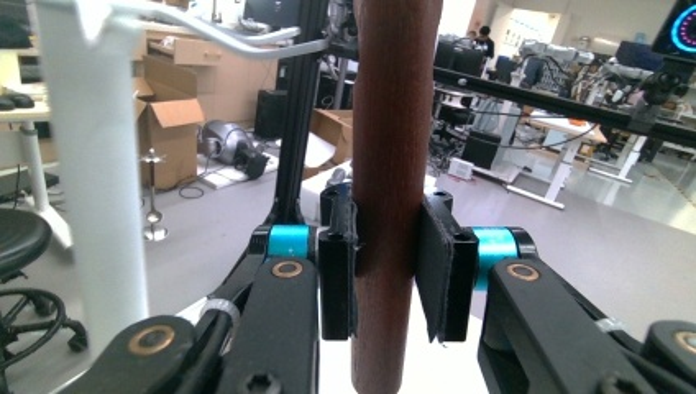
Estimate the extra distance from the camera to the spot at (603, 156) compared with the spot at (649, 296). In meters, please. Answer: Looks like 2.70 meters.
Estimate the extra distance from the camera to the spot at (514, 140) compared with the spot at (463, 301). In meters, please. Answer: Looks like 3.48 meters.
Estimate the extra distance from the camera to the spot at (511, 199) compared with the spot at (25, 309). In meters, please. Answer: Looks like 1.94 meters.
Distance from camera to the spot at (329, 17): does it exceed 0.8 meters? True or false? Answer: True.
How far would I have to move to get from the spot at (649, 296) to the spot at (603, 156) in a straight line, in meters? Answer: Around 3.37 meters, point to point.
How long would a straight line from the spot at (514, 140) to the spot at (463, 301) be, in meters? Answer: I'd say 3.89 meters.
